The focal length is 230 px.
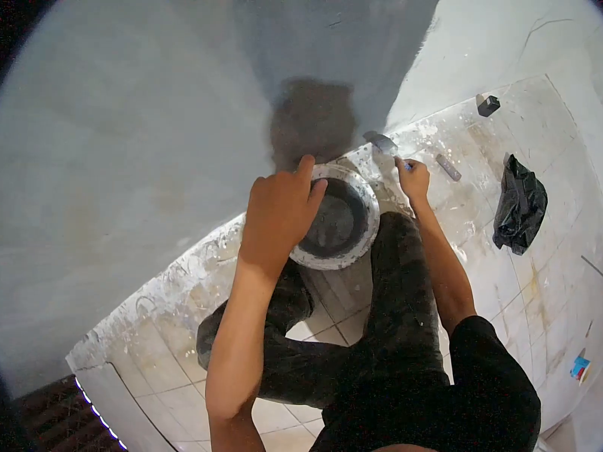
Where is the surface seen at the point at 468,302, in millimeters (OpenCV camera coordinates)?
(304, 140, 328)

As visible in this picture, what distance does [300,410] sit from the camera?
74.8 centimetres

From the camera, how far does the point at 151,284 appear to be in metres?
0.850

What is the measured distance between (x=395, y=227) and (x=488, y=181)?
565 millimetres

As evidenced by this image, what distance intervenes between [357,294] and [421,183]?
45.7 centimetres

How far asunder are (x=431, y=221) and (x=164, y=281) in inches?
39.44

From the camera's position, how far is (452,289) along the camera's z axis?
35.1 centimetres

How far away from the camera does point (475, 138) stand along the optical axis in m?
0.712

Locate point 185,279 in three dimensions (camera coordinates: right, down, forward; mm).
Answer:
(-479, 213, 851)

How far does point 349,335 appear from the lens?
0.747 metres

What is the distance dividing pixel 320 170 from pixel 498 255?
78.8cm

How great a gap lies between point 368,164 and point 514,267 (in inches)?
30.59

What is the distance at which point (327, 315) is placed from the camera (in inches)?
30.64

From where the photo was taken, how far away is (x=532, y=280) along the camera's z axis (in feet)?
2.041

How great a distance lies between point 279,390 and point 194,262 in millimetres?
663

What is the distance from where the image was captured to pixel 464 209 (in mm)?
717

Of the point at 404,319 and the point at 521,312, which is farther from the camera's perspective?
the point at 521,312

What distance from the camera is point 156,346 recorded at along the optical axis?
2.698 ft

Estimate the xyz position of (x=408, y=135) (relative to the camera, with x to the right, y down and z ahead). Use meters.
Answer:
(0.401, -0.353, 0.769)
